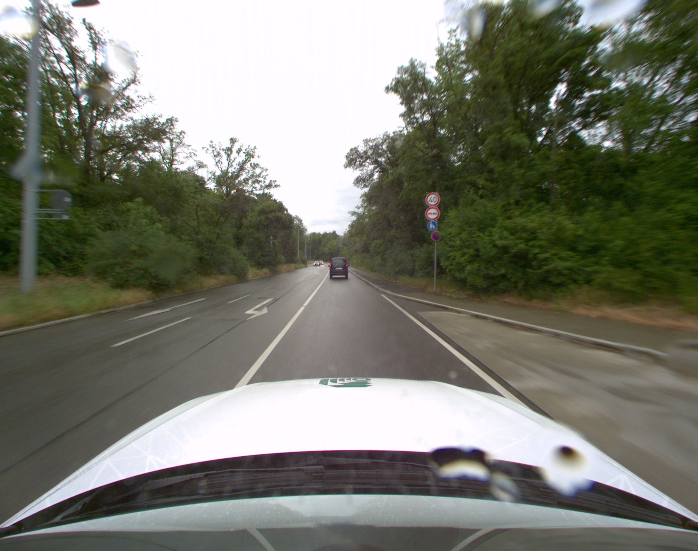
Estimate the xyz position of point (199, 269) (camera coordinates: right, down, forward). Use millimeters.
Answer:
(-8991, -354, 18763)

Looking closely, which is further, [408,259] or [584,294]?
[408,259]

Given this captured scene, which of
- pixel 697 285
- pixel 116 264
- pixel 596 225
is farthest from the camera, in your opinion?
pixel 116 264

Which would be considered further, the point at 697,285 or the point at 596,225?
the point at 596,225

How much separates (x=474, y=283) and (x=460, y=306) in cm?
228

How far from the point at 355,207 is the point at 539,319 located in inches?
1627

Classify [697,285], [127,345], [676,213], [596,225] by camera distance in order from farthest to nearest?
[596,225]
[676,213]
[697,285]
[127,345]

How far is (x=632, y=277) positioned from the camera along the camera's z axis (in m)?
8.07

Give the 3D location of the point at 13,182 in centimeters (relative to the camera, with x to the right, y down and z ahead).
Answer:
(-1826, -500, 1642)

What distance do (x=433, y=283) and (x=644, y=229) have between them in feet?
23.9

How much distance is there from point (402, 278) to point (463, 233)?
707cm

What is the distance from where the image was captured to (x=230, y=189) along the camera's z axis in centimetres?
1911

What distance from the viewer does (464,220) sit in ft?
38.8

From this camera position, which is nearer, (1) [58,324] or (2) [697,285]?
(2) [697,285]

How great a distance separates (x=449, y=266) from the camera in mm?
12165

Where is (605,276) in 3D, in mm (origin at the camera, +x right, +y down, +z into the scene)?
(6757, 23, 8535)

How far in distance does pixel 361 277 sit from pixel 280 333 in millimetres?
20314

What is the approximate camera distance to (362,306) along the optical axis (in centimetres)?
1060

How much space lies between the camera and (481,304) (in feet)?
32.5

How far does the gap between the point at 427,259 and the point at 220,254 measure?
14.6 m

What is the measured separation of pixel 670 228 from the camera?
8184 millimetres

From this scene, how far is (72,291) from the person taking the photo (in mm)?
9658

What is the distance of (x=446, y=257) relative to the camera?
12846 millimetres
